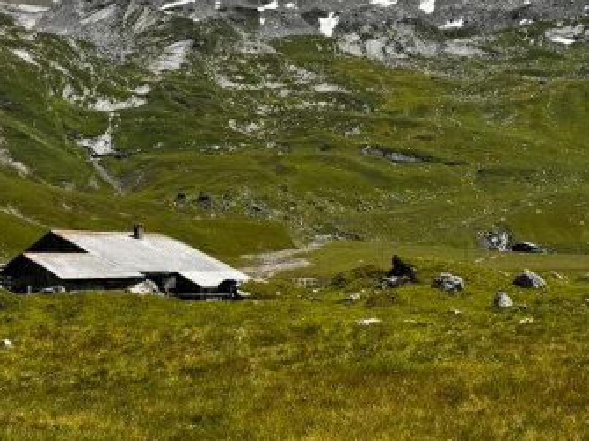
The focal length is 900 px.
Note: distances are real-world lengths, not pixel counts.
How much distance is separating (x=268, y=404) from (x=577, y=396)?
7.28 m

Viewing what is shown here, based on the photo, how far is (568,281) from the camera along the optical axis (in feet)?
262

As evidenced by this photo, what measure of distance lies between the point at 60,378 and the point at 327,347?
9.88 m

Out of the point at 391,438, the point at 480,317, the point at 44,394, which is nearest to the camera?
the point at 391,438

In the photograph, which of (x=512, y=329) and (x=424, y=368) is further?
(x=512, y=329)

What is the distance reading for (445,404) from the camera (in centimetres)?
2158

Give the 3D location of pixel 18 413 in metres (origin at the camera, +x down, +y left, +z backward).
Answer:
(4.88, 6.99, -22.30)

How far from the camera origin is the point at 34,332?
40976 millimetres

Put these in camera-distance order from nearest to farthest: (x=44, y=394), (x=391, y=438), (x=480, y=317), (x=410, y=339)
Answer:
(x=391, y=438) → (x=44, y=394) → (x=410, y=339) → (x=480, y=317)

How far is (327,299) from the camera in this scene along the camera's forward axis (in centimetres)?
6564

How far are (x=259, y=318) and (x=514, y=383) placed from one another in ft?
72.8

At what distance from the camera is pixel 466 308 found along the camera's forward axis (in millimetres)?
51707

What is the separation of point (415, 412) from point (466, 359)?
8.58m

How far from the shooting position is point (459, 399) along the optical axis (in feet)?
73.5

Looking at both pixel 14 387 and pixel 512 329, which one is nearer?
pixel 14 387

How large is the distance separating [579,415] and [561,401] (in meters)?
1.78

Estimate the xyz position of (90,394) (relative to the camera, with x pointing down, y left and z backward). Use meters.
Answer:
(5.07, 5.98, -25.93)

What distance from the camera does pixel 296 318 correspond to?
44124mm

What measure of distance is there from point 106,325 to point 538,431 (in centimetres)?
2996

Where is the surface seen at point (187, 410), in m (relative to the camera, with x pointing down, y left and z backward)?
(4.72, 2.73, -22.45)

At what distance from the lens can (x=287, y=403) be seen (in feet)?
75.1

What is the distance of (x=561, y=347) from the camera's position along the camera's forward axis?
3141cm

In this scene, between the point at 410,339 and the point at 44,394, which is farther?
the point at 410,339
